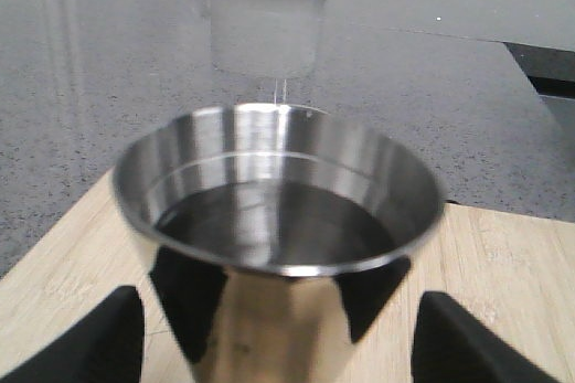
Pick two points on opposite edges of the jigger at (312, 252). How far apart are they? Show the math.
Physical span: about 5.4 cm
Edge pixels: (166, 314), (441, 198)
Span in the image = sqrt((441 - 166)^2 + (314 - 198)^2) = 298 px
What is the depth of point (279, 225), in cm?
12.6
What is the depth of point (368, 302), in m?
0.089
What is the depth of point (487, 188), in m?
0.352
